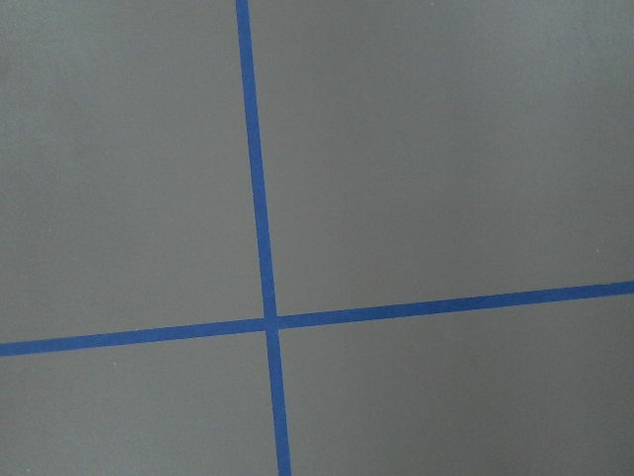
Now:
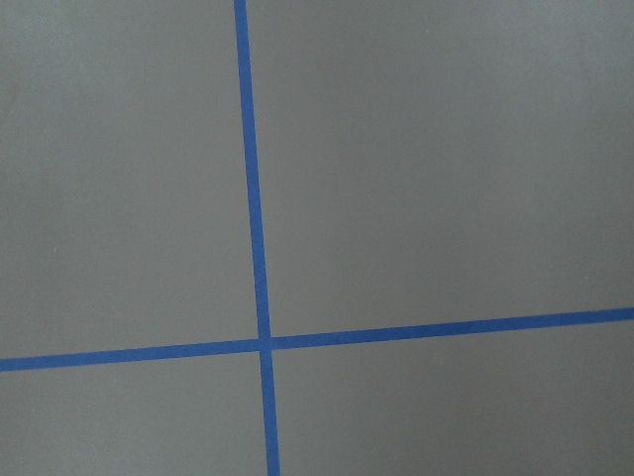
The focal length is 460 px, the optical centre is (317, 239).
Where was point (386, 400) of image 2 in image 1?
[397, 378]
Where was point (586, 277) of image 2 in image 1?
[598, 249]
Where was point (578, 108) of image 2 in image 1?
[586, 79]
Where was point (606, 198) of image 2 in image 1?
[616, 170]
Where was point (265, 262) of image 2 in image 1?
[271, 238]
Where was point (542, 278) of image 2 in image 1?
[553, 251]
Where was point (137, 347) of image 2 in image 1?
[137, 329]
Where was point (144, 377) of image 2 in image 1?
[145, 360]
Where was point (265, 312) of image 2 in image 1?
[271, 291]
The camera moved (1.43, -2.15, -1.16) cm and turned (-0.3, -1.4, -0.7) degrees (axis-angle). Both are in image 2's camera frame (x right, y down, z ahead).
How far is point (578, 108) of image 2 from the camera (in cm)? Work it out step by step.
Same point in image 1: (586, 79)
Lens distortion: small
Corrected for the turn = (586, 79) rotated by (0.3, 1.4, 0.7) degrees = (604, 77)
Parallax in y = 77 − 108 = -31 px
Pixels from centre = 77 − 239 = -162 px
Depth = (focal length × move down − pixels from centre × move ahead) / parallax = (460 × (-2.15) − (-162) × (-1.16)) / (-31) = (-989 − 187.92) / (-31) = -1176.92 / (-31) = 38.0 cm
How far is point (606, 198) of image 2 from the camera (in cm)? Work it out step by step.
Same point in image 1: (616, 170)
Lens distortion: small
Corrected for the turn = (616, 170) rotated by (0.3, 1.4, 0.7) degrees = (633, 170)
Parallax in y = 170 − 198 = -28 px
Pixels from centre = 170 − 239 = -69 px
Depth = (focal length × move down − pixels from centre × move ahead) / parallax = (460 × (-2.15) − (-69) × (-1.16)) / (-28) = (-989 − 80.04) / (-28) = -1069.04 / (-28) = 38.2 cm
